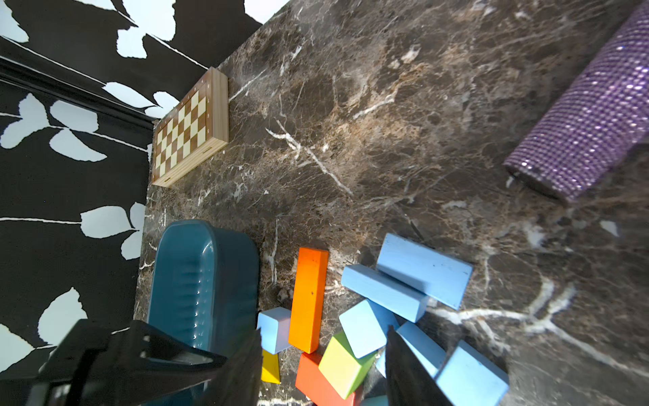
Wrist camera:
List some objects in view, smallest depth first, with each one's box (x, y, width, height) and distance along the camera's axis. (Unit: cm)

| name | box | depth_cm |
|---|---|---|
| light blue wooden block | [436, 340, 73, 66] | 14.0 |
| light blue wooden block | [396, 322, 50, 56] | 14.7 |
| light blue wooden block | [377, 233, 96, 77] | 15.4 |
| light blue wooden block | [341, 264, 87, 58] | 15.7 |
| light blue wooden block | [339, 299, 60, 59] | 16.9 |
| yellow green wooden block | [318, 332, 58, 67] | 17.4 |
| orange wooden block | [295, 353, 68, 53] | 20.6 |
| orange wooden block | [288, 248, 41, 105] | 21.8 |
| light blue wooden block | [257, 307, 34, 47] | 22.2 |
| teal plastic container | [148, 220, 111, 185] | 35.6 |

